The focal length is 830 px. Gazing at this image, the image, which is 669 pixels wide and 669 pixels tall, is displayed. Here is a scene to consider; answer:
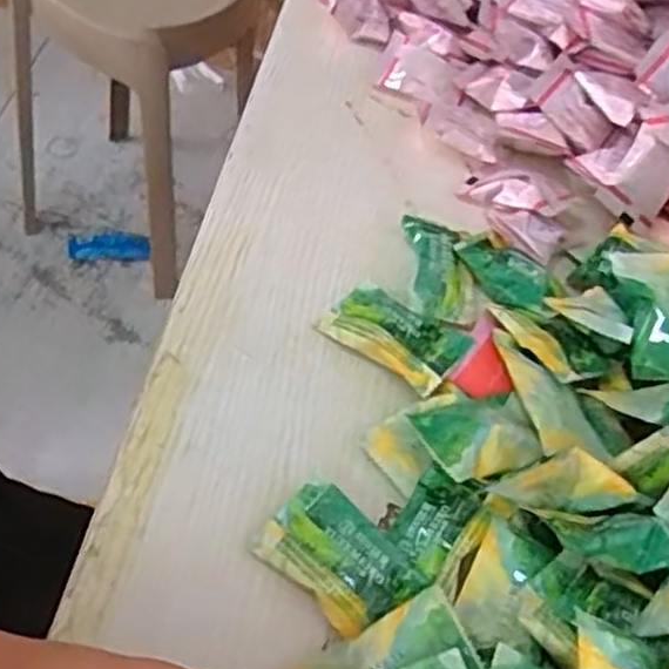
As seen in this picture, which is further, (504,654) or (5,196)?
(5,196)

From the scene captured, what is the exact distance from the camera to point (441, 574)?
32.7cm

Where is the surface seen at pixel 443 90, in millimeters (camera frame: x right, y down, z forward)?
(66, -147, 505)

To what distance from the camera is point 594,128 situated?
48.4cm

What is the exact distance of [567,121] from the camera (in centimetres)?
48.3

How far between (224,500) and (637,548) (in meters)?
0.162

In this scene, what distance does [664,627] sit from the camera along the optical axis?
296 millimetres

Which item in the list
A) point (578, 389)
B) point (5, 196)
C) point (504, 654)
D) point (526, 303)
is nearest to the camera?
point (504, 654)

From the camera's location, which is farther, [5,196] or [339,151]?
[5,196]

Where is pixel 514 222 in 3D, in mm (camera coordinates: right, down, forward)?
(97, -60, 448)

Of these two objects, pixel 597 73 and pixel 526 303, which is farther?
pixel 597 73

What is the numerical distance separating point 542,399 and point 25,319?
3.615ft

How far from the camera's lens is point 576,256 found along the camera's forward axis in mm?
457

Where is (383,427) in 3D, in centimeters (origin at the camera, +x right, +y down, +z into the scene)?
(2.1, 4.1, 36.3)

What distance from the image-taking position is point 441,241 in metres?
0.423

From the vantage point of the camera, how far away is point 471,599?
0.322 metres

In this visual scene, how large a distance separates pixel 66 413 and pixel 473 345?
93.8 cm

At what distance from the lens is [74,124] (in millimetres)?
1545

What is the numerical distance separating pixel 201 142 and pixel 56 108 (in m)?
0.268

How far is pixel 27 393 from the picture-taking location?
1.226 metres

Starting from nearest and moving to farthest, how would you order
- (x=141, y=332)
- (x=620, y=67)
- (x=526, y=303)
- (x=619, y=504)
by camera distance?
(x=619, y=504) → (x=526, y=303) → (x=620, y=67) → (x=141, y=332)

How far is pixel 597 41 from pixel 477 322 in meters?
0.199

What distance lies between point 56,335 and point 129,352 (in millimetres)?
120
